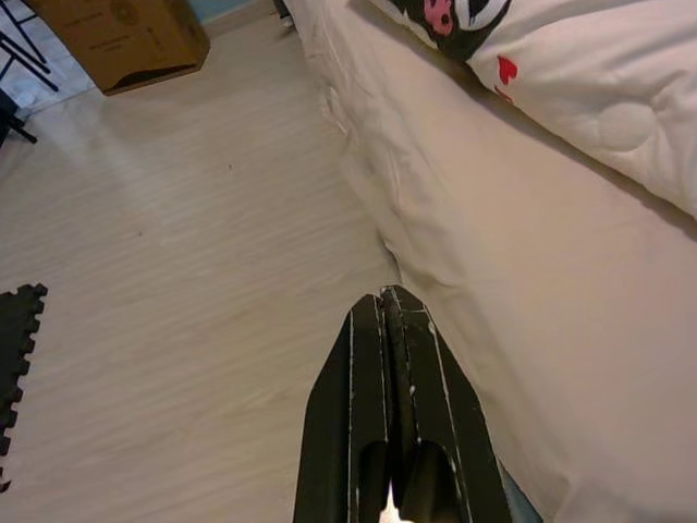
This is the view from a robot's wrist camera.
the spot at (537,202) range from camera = 0.333 m
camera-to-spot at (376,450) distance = 0.067 m
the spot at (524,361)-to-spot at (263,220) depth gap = 0.713 m
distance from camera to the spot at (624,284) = 0.283 m
